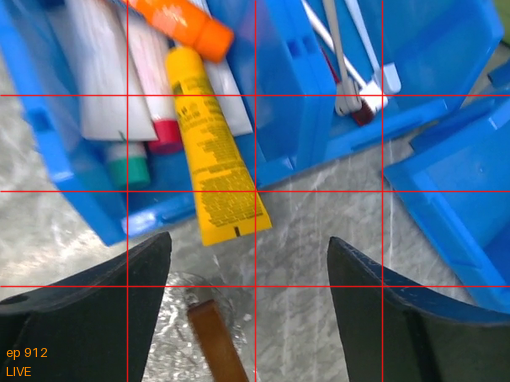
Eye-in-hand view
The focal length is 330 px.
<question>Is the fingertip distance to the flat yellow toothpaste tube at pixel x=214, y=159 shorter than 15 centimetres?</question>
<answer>Yes</answer>
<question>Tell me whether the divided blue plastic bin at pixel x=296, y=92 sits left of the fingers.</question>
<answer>No</answer>
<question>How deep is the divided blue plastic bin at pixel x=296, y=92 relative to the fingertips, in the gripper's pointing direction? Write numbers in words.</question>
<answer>Ten centimetres</answer>
